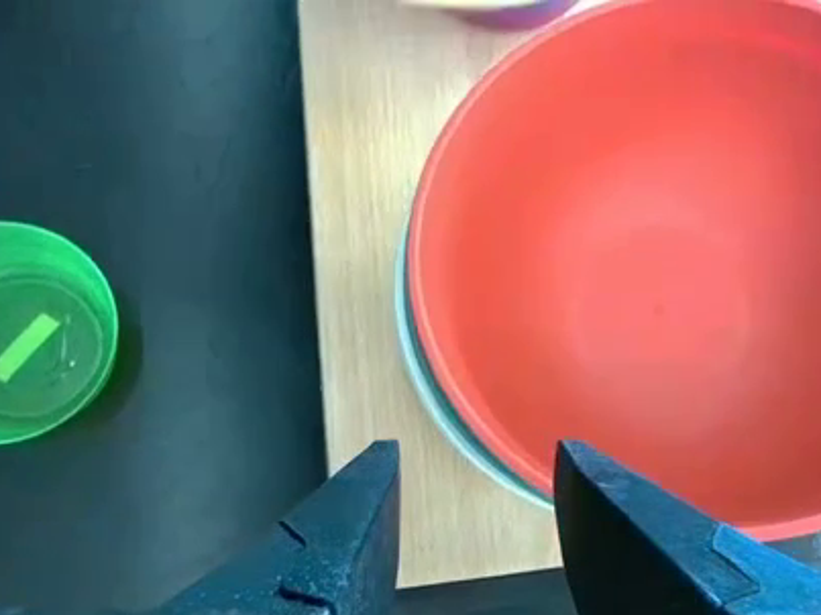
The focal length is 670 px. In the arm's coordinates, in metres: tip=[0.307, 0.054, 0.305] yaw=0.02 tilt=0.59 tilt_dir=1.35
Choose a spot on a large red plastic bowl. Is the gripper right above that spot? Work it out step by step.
Large red plastic bowl: pixel (720, 257)
Going straight down, the gripper lands at: (370, 503)
Offset right in the picture: about 0.099 m
Offset up in the picture: about 0.078 m
Picture right, in the arm's axes = (cos(yaw), sin(yaw)) = (cos(0.02), sin(0.02)) = (1.000, 0.020)
Picture up, in the arm's axes = (-sin(yaw), cos(yaw)) = (-0.020, 1.000)
Move = offset right * picture right + offset up * picture up = 0.099 * (1.000, 0.020) + 0.078 * (-0.020, 1.000) = (0.097, 0.080) m
Target = tip + move = (0.307, 0.054) + (0.097, 0.080) = (0.404, 0.134) m
Length of the move = sqrt(0.097^2 + 0.080^2) = 0.126 m
Lined up (within 0.02 m)? 0.126 >= 0.02, so no
